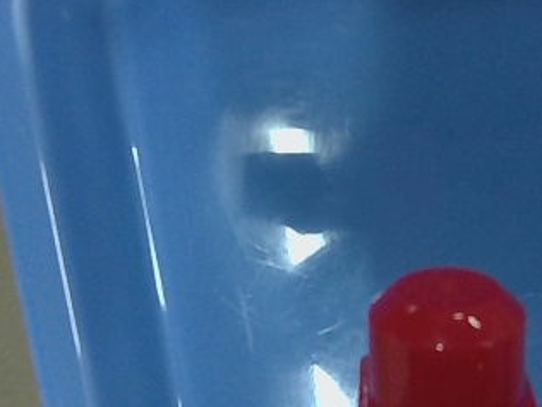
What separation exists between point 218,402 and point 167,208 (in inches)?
2.36

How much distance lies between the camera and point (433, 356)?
12.7cm

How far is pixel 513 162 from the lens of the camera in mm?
215

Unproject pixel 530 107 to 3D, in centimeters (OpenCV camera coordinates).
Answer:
(7.1, -2.6, 21.2)

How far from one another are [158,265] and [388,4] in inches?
3.84

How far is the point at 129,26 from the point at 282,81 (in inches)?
1.69

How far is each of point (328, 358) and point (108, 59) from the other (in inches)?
4.08

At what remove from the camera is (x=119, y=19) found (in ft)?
0.716

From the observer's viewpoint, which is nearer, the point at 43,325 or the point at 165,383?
the point at 43,325

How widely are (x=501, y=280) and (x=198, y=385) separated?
0.308 feet

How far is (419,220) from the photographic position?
0.222 metres

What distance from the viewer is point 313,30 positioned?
214 mm

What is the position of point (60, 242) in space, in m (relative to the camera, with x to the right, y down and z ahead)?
(-0.051, 0.010, 0.204)

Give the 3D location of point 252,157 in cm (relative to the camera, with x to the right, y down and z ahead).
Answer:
(-0.5, -1.3, 22.4)

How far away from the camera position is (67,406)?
0.697 ft

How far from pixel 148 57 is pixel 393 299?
0.115 m

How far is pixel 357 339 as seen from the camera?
232 mm

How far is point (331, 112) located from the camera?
21.8 centimetres

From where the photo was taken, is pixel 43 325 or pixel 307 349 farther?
pixel 307 349

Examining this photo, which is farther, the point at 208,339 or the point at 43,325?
the point at 208,339

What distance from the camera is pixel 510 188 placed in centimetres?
21.7
